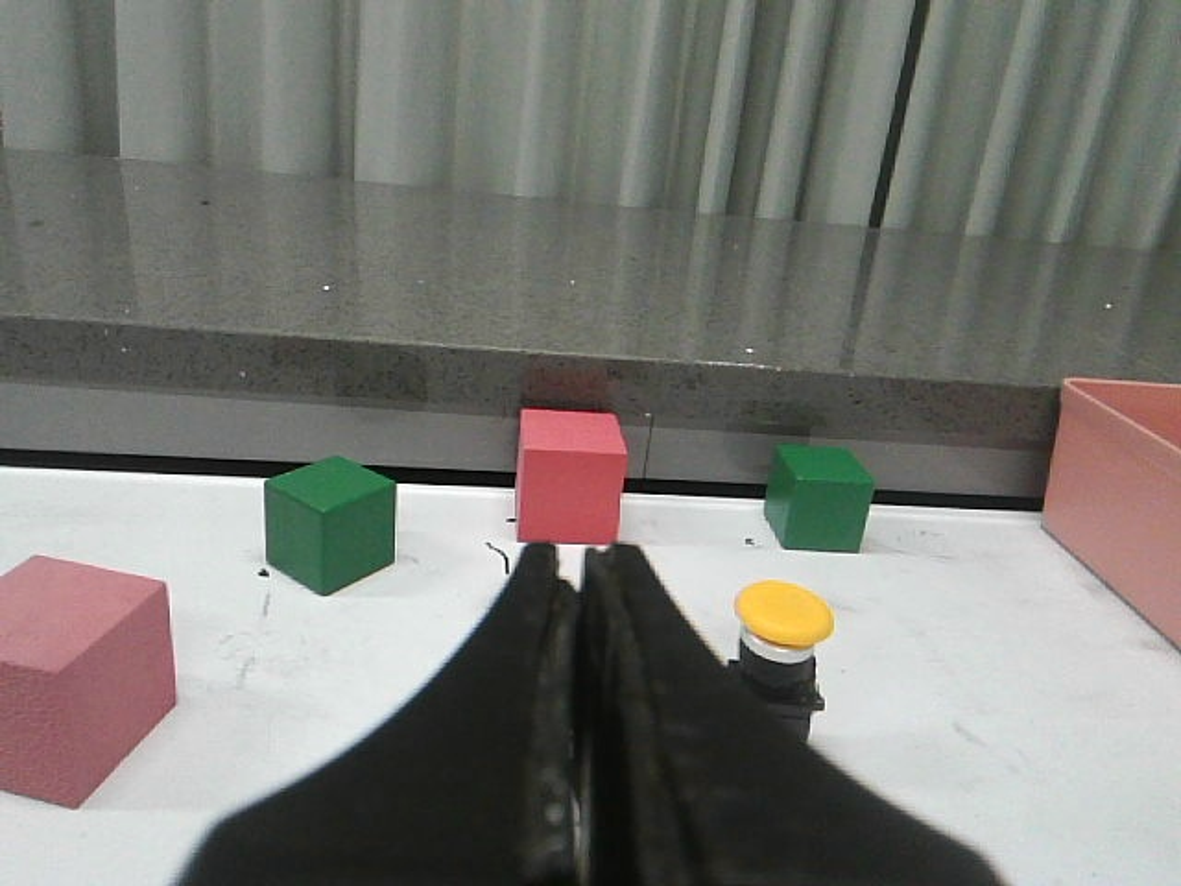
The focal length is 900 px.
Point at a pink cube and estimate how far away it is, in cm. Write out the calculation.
Pixel: (87, 672)
Edge pixels: (87, 565), (87, 796)
Apparent size = 796 - 565 = 231 px
True size ≈ 8.5 cm
Depth = focal length · true size / apparent size = 900 · 8.5 / 231 = 33.1 cm
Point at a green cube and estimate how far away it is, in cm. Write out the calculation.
Pixel: (329, 508)
Edge pixels: (330, 458), (330, 593)
Apparent size = 593 - 458 = 135 px
True size ≈ 7.2 cm
Depth = focal length · true size / apparent size = 900 · 7.2 / 135 = 48.0 cm
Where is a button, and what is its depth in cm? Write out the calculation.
Pixel: (781, 613)
Edge pixels: (735, 604), (832, 623)
Apparent size = √((832 - 735)² + (623 - 604)²) = 99 px
True size ≈ 3.7 cm
Depth = focal length · true size / apparent size = 900 · 3.7 / 99 = 33.6 cm
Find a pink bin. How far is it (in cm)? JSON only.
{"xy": [1113, 497], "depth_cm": 53.7}
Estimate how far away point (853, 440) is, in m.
0.60
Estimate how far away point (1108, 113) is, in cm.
118.8
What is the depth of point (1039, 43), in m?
1.13
